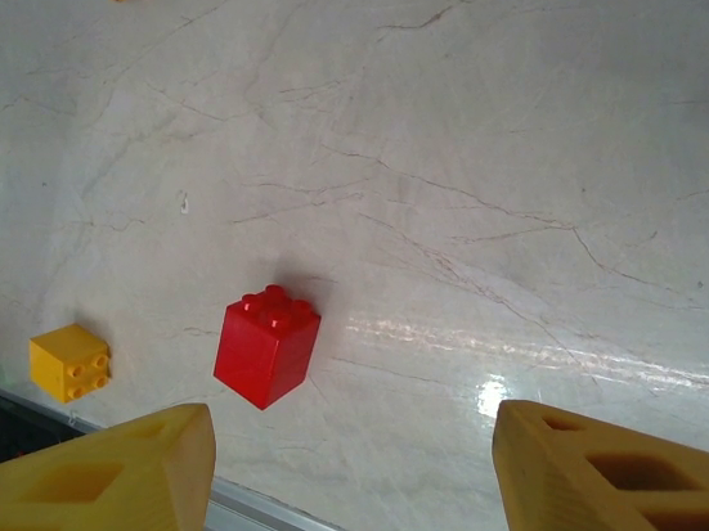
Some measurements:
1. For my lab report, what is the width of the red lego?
1.7 inches.
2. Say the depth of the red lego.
8.4 inches.
